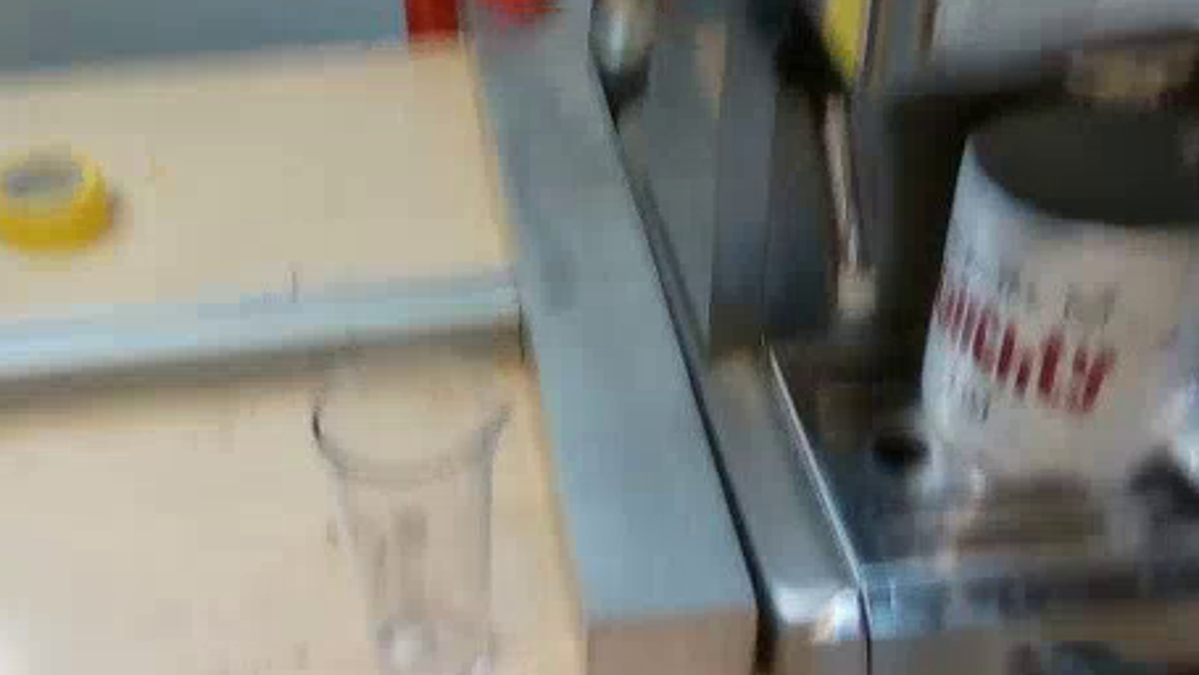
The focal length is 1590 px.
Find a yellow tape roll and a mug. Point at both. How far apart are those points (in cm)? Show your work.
Yellow tape roll: pixel (48, 201), depth ≈ 71.9 cm
Mug: pixel (1097, 275), depth ≈ 43.5 cm
Gap across the image ≈ 35.6 cm
Depth gap = 71.9 − 43.5 = 28.4 cm
Distance = √(gap across the image² + depth gap²) = √(35.6² + 28.4²) = 45.5 cm
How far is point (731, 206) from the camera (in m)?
0.512
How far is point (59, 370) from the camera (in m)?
0.634
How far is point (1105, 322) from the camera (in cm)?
44.4
